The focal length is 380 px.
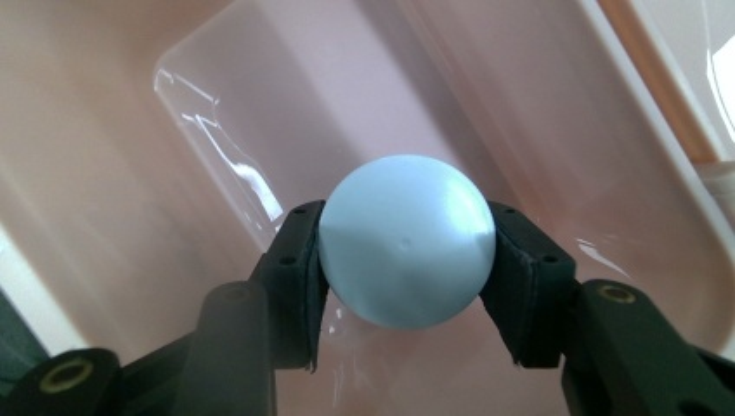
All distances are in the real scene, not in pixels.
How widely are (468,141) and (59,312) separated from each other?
191 millimetres

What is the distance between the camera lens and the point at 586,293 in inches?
2.72

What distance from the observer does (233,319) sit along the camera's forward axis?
0.063m

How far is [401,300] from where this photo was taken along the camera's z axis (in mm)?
87

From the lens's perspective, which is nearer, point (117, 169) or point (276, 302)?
point (276, 302)

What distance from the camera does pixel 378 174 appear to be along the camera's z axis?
0.090 m

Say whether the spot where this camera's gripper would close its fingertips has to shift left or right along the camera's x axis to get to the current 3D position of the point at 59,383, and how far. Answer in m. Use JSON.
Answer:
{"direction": "left", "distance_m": 0.052}

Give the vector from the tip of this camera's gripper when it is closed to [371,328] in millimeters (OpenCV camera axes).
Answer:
(-5, 64, 116)

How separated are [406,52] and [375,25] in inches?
0.90

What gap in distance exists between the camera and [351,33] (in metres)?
0.207

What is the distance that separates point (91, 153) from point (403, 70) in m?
0.153

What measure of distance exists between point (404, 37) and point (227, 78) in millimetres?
102

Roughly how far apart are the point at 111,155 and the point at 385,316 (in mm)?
138

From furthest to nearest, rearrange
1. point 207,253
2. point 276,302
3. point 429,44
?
point 429,44 > point 207,253 > point 276,302

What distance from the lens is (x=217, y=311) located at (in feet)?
0.216

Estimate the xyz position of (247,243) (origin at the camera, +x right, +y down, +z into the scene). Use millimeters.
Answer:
(-70, 20, 221)

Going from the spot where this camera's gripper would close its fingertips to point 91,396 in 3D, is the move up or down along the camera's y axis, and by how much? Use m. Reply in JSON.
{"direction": "down", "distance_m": 0.017}

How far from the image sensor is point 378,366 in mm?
231

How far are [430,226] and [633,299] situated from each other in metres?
0.040

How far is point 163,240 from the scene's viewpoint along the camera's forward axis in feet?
0.513

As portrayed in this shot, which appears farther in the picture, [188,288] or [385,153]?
[385,153]

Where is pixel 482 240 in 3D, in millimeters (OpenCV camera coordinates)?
(27, 7, 87)

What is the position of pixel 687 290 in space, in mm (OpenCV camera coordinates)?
(90, 23, 104)

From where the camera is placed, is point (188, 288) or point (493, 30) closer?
point (188, 288)

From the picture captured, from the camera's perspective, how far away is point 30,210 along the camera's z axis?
0.110 m

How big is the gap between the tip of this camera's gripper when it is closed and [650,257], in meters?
0.084

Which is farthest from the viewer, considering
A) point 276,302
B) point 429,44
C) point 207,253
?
point 429,44
